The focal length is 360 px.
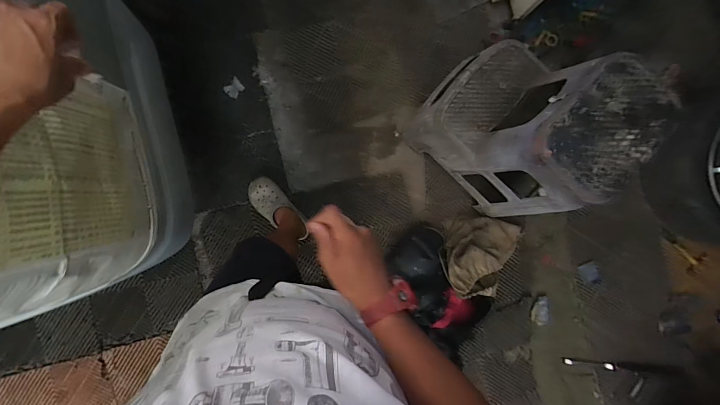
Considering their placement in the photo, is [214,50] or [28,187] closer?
[28,187]

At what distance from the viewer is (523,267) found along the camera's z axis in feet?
4.521

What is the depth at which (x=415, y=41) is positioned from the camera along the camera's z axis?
1414mm

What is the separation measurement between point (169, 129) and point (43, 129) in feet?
1.452

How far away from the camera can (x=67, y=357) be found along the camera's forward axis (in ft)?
4.362

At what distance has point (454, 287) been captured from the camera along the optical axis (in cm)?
120.3

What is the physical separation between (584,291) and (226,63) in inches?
62.74

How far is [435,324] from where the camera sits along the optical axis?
1.236 metres

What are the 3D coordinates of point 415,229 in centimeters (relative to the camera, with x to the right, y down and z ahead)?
(20.3, 9.9, 131.4)

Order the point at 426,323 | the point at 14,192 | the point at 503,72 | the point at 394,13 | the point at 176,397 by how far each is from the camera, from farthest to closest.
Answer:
the point at 394,13 > the point at 426,323 > the point at 503,72 > the point at 14,192 > the point at 176,397

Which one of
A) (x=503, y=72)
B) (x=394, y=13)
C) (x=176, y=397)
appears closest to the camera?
(x=176, y=397)

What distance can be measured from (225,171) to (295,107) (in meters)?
0.356

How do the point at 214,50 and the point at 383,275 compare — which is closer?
the point at 383,275

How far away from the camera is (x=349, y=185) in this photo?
1.369m

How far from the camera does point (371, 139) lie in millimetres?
1372

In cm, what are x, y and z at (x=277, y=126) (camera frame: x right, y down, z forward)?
(-31.3, -29.0, 135.3)

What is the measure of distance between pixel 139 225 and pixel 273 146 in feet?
2.352

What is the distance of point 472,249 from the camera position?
50.02 inches

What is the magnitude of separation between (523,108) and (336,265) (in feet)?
2.888

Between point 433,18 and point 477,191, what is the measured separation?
0.705m

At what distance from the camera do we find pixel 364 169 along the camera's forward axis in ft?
4.455

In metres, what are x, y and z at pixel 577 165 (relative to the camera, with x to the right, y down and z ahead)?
(0.494, -0.085, 0.807)
